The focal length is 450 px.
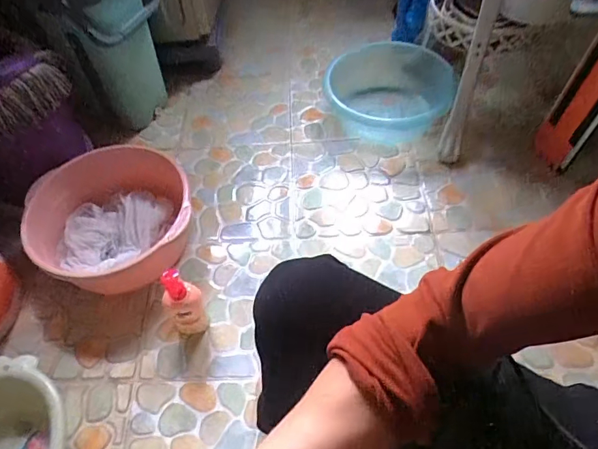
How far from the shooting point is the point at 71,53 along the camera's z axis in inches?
38.95

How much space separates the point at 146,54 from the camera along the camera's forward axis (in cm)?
105.7

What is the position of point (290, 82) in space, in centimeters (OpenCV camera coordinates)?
(-2.3, -37.4, 118.3)

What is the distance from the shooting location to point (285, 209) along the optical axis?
1008 millimetres

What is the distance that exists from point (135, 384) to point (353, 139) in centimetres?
71.7

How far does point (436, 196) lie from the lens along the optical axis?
3.384 feet

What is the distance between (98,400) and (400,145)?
0.846 meters

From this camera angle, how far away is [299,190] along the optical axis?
1042 mm

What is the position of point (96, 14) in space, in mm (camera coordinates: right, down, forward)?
(-409, -424, 884)

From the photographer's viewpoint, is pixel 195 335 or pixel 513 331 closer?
pixel 513 331

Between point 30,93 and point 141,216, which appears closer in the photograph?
point 30,93

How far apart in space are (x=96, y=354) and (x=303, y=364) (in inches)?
20.36

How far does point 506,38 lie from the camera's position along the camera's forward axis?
97.9 cm

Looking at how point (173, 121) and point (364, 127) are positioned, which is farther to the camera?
point (173, 121)

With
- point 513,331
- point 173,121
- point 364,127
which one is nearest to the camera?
point 513,331

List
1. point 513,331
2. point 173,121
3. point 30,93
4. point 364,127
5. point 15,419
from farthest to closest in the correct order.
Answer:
point 173,121
point 364,127
point 30,93
point 15,419
point 513,331

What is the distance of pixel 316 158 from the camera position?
110.1cm

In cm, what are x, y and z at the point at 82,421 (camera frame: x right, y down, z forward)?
(-37.2, 33.8, 75.3)

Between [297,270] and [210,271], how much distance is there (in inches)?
20.66

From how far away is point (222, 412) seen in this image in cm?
76.5

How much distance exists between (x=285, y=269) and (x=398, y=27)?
0.914 m

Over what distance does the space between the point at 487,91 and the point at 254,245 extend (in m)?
0.654

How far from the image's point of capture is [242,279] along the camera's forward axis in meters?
0.910
